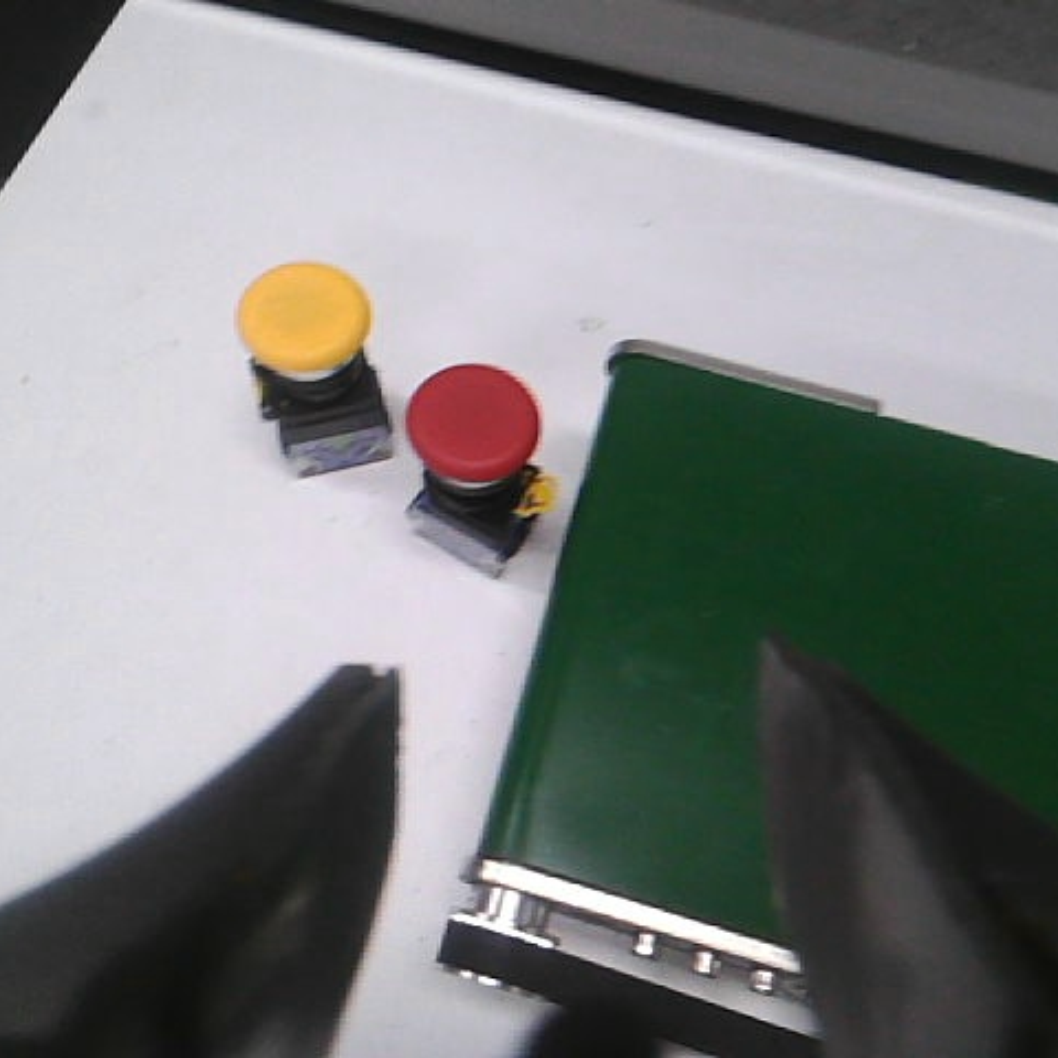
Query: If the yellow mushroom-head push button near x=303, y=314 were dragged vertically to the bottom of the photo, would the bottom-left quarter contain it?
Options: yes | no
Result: yes
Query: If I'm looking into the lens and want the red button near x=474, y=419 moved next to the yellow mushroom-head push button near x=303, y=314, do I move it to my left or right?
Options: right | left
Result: right
